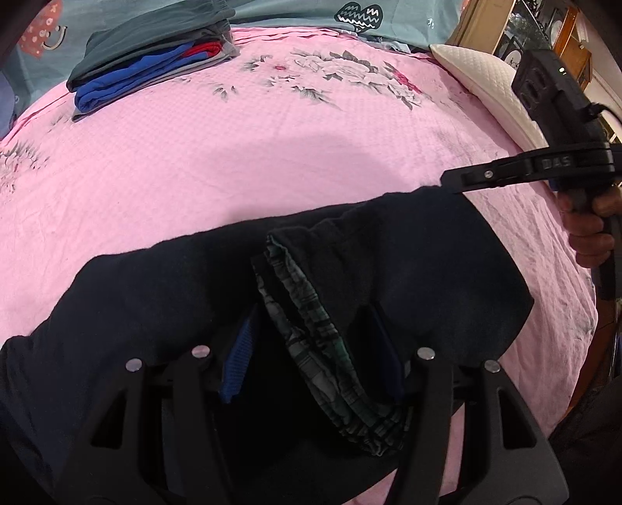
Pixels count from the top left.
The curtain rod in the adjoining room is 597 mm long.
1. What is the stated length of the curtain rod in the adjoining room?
597 mm
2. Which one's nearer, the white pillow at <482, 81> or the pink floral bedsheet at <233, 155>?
The pink floral bedsheet is nearer.
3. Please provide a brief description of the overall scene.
A dark garment lies partly folded on a bed covered with a pink floral sheet, with black gripper parts in the foreground. A hand on the right holds another black gripper device whose tip reaches the garment. A neat stack of folded clothes rests at the upper left, and a white pillow lies at the upper right.
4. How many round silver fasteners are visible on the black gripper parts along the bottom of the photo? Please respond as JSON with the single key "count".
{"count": 4}
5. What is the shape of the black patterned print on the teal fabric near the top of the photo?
A heart
